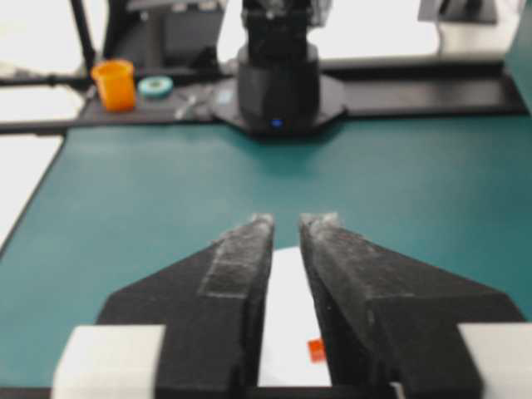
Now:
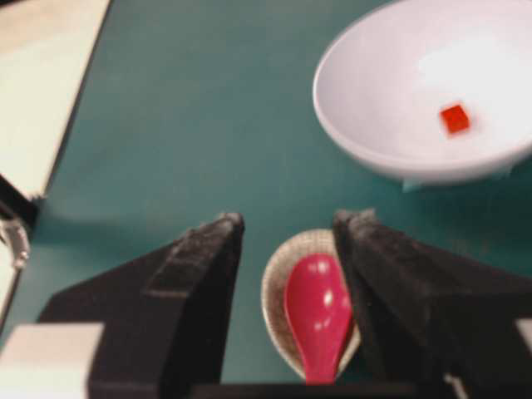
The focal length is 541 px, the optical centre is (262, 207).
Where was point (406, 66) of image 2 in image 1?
[286, 295]
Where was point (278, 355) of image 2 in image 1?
out of view
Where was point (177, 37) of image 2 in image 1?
[104, 212]
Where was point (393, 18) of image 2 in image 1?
[282, 258]
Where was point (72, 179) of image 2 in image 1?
out of view
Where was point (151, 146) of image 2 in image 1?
[62, 312]
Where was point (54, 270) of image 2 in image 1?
out of view
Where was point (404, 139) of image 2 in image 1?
[275, 355]
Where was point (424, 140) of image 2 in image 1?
[290, 359]
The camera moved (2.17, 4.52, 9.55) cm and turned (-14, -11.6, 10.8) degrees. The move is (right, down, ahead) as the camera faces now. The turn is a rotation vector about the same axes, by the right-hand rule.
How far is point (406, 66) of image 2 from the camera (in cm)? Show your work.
In image 1: (286, 295)
Lens distortion: small
Corrected for the turn = (286, 295) rotated by (14, 11.6, -10.8) degrees = (402, 146)
Disparity in y = 146 - 66 = 80 px
Pixels from centre = 146 - 207 = -61 px
Depth = (focal length · move down - pixels from centre · move ahead) / disparity = (541 · 4.52 - (-61) · 9.55) / 80 = (2445.32 - (-582.55)) / 80 = 3027.87 / 80 = 37.8 cm
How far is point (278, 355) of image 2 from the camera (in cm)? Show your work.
In image 1: out of view, so can't triangulate
Estimated depth ≈ 30.9 cm
